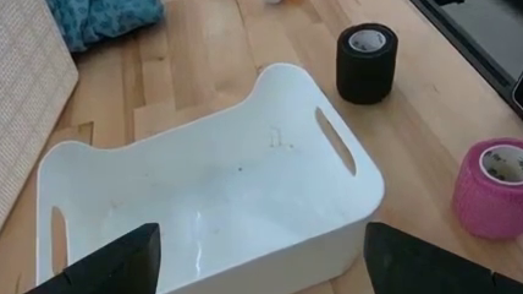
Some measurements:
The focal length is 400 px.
**Test: the black tape roll located at (368, 61) width greater than 0.021 metres?**
yes

**Depth-wise, which is further back, the pink tape roll located at (502, 190) or the black tape roll located at (368, 61)?**
the black tape roll

